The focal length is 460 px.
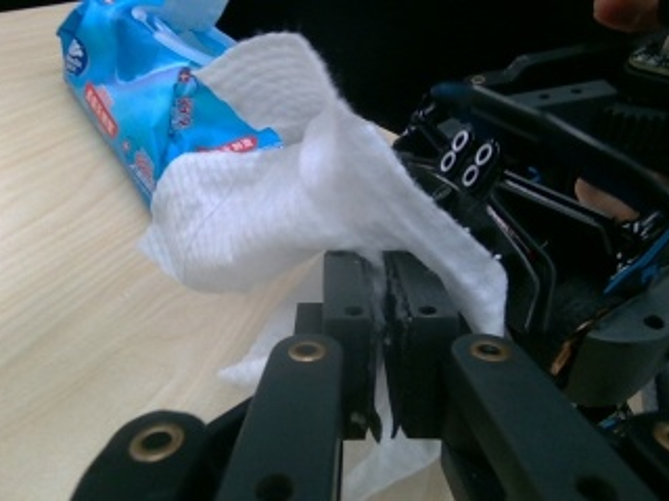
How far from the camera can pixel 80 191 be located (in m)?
0.27

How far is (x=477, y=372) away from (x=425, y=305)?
0.052 feet

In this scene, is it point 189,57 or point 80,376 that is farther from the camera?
point 189,57

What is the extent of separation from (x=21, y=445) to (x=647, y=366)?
0.20 metres

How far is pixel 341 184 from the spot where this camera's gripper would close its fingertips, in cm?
2.8

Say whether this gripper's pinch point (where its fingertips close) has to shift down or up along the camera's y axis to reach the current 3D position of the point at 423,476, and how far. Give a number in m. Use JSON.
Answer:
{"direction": "down", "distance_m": 0.094}

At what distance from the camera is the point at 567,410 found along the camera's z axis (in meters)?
0.06

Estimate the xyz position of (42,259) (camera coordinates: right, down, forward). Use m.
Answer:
(-0.152, 0.005, 0.232)

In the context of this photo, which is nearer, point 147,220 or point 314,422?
point 314,422

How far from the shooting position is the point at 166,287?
24.2 cm

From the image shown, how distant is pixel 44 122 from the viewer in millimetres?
311

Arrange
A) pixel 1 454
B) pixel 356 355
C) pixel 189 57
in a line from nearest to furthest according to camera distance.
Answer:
1. pixel 356 355
2. pixel 1 454
3. pixel 189 57

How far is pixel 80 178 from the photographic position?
0.28 m

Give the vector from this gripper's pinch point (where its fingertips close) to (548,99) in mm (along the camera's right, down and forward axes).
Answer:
(59, -55, 29)

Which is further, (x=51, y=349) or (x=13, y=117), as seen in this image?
(x=13, y=117)

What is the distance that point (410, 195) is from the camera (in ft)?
0.30

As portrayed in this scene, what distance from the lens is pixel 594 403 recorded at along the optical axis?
0.295 ft

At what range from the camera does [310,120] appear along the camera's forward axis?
0.11 meters

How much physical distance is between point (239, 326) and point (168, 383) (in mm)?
46

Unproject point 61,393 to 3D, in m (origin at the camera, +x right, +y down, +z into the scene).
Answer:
(-0.115, 0.060, 0.188)

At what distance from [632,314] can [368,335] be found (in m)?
0.05

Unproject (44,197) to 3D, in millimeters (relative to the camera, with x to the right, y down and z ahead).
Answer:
(-171, -31, 263)

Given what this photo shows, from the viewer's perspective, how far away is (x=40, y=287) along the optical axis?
221 millimetres

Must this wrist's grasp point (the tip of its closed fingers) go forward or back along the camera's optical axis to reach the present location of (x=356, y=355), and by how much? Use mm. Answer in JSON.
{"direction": "back", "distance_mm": 36}

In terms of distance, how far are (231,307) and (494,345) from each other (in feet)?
0.62

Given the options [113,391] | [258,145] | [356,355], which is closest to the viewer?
[356,355]

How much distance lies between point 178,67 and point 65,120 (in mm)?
120
